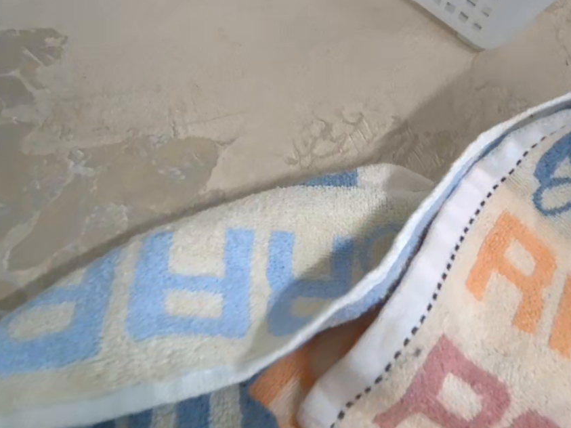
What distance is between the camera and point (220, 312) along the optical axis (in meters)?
0.165

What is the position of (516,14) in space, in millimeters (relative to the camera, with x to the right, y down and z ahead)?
(140, -114, 246)

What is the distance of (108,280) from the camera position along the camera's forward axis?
0.165 meters

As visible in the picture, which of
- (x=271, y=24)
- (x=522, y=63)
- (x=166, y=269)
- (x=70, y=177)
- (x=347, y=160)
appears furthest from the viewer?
(x=522, y=63)

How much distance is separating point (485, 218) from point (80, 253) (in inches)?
6.11

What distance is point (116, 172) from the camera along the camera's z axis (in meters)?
0.206

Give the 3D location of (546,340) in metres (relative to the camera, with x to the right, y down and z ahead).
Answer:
(0.106, 0.049, 0.170)

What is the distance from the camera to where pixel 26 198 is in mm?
197

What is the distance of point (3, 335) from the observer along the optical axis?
15.7cm

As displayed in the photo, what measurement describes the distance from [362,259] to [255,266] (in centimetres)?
4.1

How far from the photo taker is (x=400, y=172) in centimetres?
20.9

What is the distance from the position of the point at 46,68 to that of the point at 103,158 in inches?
1.97

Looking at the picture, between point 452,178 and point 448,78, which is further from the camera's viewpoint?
point 448,78

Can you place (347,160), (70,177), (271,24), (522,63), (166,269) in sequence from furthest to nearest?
(522,63)
(271,24)
(347,160)
(70,177)
(166,269)

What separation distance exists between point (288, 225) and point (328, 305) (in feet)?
0.116

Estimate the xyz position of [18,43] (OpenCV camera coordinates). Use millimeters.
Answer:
(-111, -71, 228)

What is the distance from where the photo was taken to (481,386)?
0.161 m

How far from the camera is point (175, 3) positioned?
0.844 ft

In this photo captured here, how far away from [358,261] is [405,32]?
0.172 meters

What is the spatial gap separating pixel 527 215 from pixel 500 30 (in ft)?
0.459

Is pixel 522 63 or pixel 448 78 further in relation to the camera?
pixel 522 63

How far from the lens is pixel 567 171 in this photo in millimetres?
186

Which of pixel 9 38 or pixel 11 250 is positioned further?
pixel 9 38
